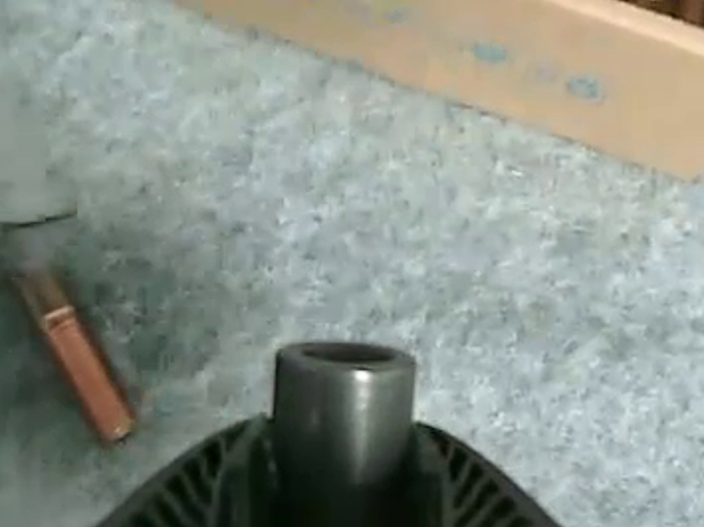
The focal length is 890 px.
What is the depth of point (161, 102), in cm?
21.2
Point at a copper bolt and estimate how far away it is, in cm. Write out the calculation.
Position in the image: (74, 347)
Edge pixels: (34, 272), (122, 436)
Size in pixels = sqrt((122 - 34)^2 + (436 - 272)^2) = 186 px
Real size ≈ 4.2 cm
Depth = focal length * real size / size in pixels = 890 * 4.2 / 186 = 20.1 cm
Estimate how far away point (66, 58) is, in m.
0.21
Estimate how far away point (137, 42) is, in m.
0.22
